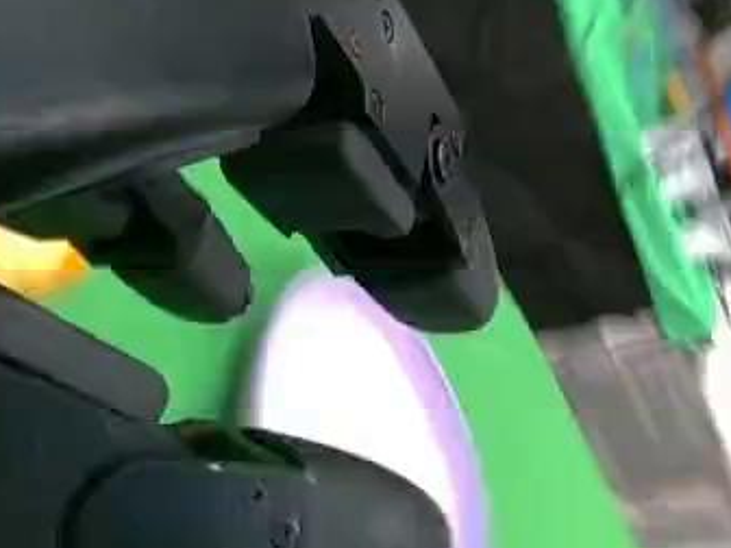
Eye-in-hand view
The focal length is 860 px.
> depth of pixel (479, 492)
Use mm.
464 millimetres.
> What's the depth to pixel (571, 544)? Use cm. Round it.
64 centimetres.
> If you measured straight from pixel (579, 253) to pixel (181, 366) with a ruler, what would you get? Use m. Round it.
0.90 metres.
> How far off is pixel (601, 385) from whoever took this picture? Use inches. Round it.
51 inches.
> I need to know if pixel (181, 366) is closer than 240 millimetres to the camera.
No.
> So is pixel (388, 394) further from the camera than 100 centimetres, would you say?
No.
